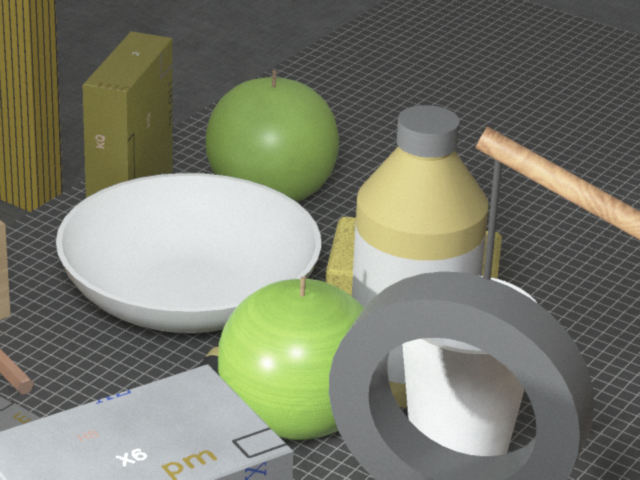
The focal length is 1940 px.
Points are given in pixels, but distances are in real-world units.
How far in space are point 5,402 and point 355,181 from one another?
331 mm

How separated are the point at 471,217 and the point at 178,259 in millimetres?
218

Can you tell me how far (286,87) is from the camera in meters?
1.143

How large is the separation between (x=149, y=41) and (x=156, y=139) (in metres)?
0.058

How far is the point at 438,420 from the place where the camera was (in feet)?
3.064

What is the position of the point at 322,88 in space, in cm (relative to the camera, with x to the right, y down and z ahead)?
(0.2, -10.2, 130.4)

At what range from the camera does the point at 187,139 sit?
4.057 feet

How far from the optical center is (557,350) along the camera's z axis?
0.808m

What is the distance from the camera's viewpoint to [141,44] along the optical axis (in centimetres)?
114.3

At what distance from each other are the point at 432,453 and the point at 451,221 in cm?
13.2

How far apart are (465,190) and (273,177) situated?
200 millimetres

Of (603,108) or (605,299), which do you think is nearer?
(605,299)

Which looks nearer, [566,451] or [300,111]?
[566,451]

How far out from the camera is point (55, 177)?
235.7cm

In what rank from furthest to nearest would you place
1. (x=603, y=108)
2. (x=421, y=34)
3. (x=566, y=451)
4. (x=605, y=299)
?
1. (x=421, y=34)
2. (x=603, y=108)
3. (x=605, y=299)
4. (x=566, y=451)

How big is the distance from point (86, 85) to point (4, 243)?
0.115 metres

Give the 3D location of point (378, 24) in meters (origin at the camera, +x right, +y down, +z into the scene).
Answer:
(0.042, -0.155, 1.394)

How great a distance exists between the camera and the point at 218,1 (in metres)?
2.908

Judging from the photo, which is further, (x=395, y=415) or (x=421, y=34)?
(x=421, y=34)

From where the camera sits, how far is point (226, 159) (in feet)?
3.720

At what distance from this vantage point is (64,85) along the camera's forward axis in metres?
2.655

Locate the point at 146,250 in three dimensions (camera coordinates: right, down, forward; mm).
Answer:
(-99, 6, 1109)

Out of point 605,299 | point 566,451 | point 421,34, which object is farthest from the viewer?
point 421,34
